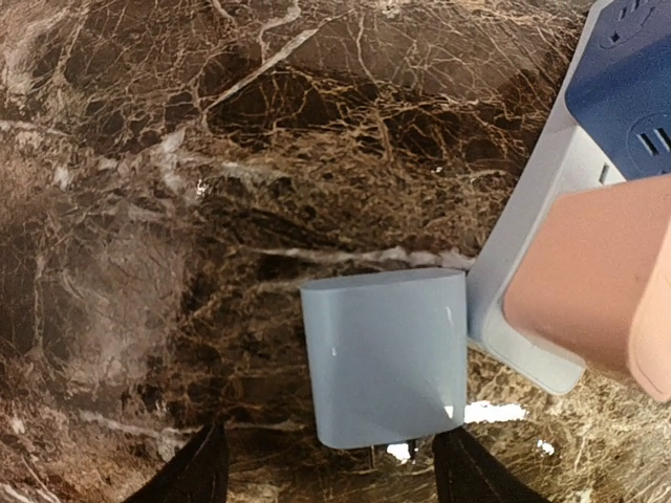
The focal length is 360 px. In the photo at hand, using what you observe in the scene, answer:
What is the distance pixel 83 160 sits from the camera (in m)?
0.10

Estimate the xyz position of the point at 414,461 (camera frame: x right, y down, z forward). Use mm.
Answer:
(31, 74, 110)

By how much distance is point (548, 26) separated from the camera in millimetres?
112

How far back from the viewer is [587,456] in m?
0.12

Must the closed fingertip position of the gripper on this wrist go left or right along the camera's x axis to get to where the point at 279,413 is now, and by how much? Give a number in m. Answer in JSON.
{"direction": "left", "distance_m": 0.017}

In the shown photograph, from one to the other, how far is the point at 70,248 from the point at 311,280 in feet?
0.27

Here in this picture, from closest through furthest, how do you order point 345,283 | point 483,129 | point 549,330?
point 549,330
point 345,283
point 483,129

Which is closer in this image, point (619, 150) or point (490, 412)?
point (619, 150)

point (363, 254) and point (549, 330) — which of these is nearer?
point (549, 330)

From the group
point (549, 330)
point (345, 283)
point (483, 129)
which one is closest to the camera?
point (549, 330)

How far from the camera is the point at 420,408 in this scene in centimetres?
8.3

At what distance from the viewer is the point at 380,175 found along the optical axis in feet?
0.35

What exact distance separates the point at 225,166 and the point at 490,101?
0.302ft

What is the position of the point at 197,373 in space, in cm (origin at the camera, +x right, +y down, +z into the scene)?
(-4.1, 3.8, 10.5)

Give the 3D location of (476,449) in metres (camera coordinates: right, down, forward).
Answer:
(0.036, 0.048, 0.073)

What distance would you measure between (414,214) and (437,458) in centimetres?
7.4

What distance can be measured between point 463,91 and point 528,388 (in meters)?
0.11

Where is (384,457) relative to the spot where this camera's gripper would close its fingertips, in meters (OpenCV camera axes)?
(0.017, 0.016, 0.017)

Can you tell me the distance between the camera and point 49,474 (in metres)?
0.10

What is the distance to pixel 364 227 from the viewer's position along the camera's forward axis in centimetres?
10.8

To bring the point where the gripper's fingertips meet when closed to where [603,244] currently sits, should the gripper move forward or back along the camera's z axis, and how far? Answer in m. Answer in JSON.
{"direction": "back", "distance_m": 0.035}

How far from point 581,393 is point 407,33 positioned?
0.510 feet

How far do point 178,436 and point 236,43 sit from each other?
134 millimetres

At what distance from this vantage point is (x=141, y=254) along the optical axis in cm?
10.3

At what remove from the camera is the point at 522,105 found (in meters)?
0.11

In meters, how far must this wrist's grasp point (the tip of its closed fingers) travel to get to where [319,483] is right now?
0.03
